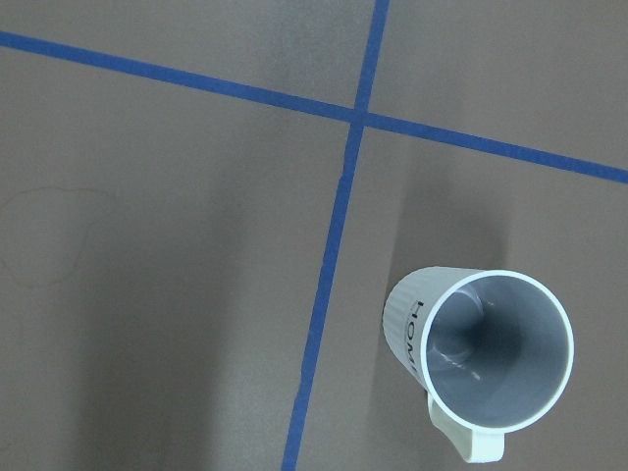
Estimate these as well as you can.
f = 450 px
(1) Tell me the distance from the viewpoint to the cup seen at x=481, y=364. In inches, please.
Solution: About 12.0 inches
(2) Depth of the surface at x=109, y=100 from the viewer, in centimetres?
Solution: About 30.6 centimetres
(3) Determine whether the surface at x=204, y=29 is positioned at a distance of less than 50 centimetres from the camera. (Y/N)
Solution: Y
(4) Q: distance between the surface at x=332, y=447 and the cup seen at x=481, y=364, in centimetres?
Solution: About 11.8 centimetres
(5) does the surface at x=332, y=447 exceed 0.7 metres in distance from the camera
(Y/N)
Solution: N
